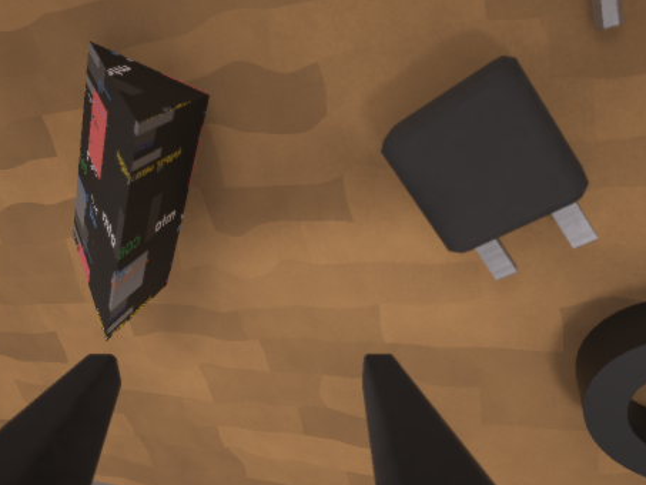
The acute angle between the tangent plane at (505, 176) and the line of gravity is 90°.
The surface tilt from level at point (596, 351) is 90°.
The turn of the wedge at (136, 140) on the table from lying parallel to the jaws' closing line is 72°.
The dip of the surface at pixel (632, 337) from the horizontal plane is 90°.
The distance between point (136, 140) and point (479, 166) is 91 millimetres.
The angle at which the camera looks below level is 58°.
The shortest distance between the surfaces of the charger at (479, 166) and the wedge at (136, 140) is 62 millimetres.
